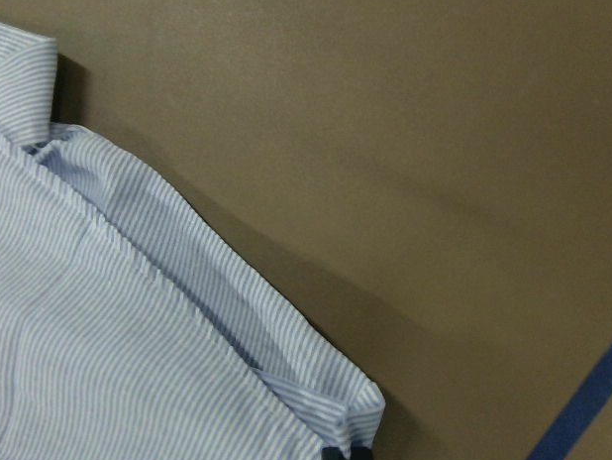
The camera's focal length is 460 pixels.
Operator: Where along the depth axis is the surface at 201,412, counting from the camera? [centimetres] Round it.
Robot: 17cm
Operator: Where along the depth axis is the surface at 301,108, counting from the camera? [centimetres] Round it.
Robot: 19cm
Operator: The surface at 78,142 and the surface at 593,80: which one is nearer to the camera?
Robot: the surface at 593,80
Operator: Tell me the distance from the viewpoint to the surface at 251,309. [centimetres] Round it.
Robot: 18cm
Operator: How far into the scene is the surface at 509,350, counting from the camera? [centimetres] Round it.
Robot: 17cm
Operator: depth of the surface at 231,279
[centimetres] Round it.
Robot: 19cm
